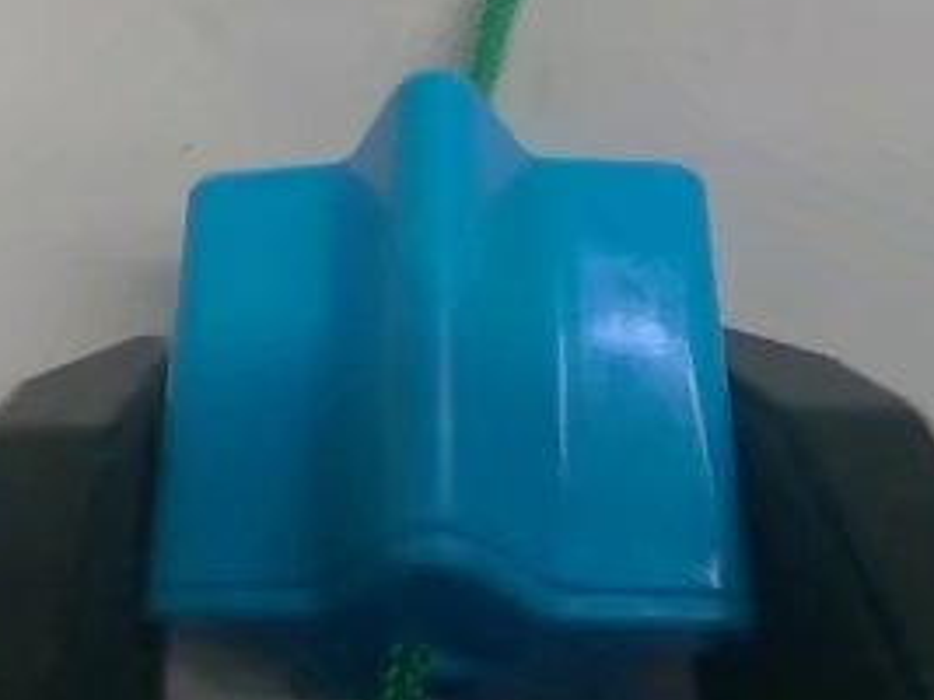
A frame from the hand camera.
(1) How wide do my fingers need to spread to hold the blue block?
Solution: roughly 3.2 cm
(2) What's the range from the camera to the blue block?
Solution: roughly 7.1 cm
